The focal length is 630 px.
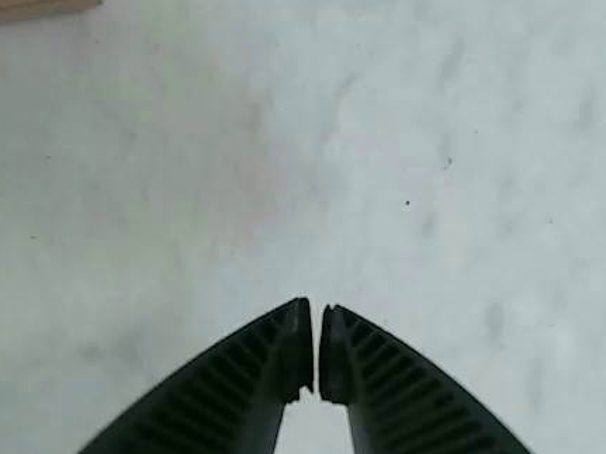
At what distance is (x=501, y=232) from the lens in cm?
16.6

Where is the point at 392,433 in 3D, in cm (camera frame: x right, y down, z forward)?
(1.3, 3.0, 9.1)

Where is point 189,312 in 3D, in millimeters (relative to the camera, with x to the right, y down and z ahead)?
(-29, 22, 163)

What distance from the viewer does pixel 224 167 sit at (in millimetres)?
161

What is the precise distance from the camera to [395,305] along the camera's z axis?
6.52 inches

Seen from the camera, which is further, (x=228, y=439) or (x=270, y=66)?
(x=270, y=66)

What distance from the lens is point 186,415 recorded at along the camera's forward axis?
9.7cm

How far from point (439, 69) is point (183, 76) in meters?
0.07

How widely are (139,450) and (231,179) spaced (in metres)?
0.08

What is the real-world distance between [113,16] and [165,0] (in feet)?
0.04

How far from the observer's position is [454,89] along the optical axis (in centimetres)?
16.3

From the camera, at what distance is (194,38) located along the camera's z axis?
15.8 centimetres

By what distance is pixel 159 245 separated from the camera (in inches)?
6.35

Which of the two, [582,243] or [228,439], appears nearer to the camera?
[228,439]

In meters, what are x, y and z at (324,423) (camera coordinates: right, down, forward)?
(0.006, 0.052, 0.167)

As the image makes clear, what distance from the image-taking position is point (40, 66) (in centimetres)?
15.7

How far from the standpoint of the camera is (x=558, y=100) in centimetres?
16.4

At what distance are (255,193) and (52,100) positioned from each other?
0.173 ft

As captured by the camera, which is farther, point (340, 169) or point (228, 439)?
point (340, 169)

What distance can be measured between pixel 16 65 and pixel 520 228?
0.13 meters

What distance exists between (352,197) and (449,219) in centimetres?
2.7
